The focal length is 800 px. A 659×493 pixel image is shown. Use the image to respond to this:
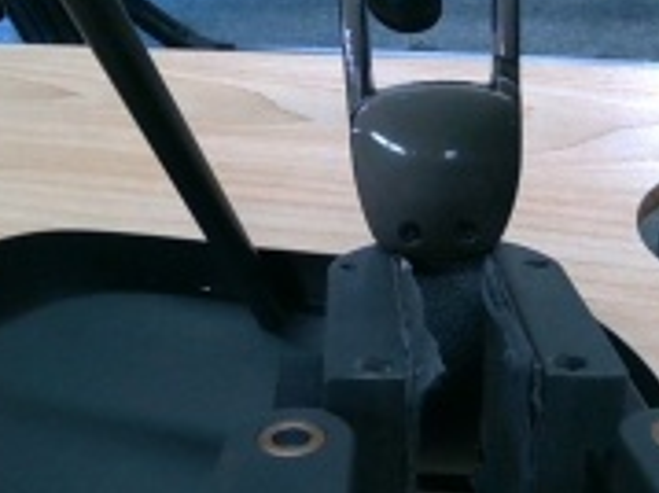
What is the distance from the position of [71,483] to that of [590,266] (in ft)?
0.637

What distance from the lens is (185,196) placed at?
9.30 inches

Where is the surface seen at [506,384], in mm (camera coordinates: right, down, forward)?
(20, 15, 87)

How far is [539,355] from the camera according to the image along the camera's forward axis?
8.2 centimetres

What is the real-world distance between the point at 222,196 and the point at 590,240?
0.135 m

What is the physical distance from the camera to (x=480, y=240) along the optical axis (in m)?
0.119

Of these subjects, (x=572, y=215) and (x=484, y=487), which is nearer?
(x=484, y=487)

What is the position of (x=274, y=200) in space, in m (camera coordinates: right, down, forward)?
(-0.023, -0.019, 0.340)

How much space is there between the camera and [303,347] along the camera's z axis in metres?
0.286

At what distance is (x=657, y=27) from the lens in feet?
4.153

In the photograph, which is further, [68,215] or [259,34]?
[259,34]

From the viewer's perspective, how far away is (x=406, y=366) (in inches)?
3.23

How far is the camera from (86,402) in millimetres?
293

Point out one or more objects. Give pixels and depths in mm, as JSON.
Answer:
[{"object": "grey-brown clip", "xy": [436, 163], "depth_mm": 112}]

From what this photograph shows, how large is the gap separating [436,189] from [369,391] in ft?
0.135

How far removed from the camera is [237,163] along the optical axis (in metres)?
0.360

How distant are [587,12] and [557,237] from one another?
3.802ft

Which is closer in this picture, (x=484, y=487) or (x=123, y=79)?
(x=484, y=487)
